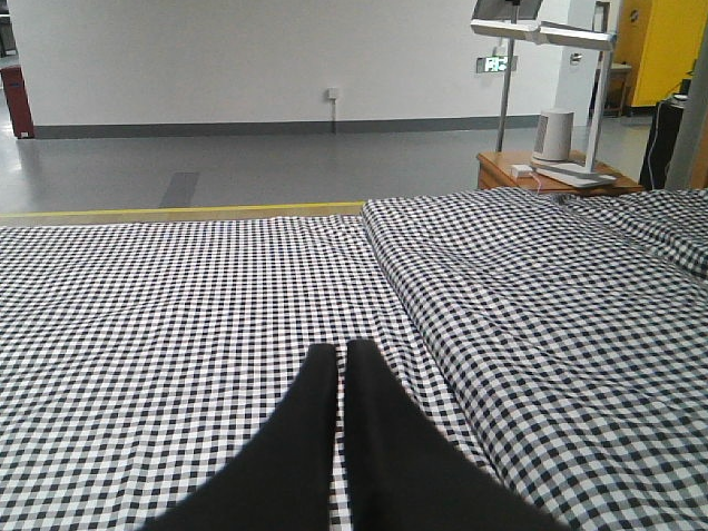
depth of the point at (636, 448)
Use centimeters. Estimated at 60.5 centimeters.
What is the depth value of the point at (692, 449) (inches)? Looks like 23.9 inches.
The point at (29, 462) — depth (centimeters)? The depth is 69.0 centimeters.
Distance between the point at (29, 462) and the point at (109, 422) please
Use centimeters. My estimate is 9.9 centimeters.
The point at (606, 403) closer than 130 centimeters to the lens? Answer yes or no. yes
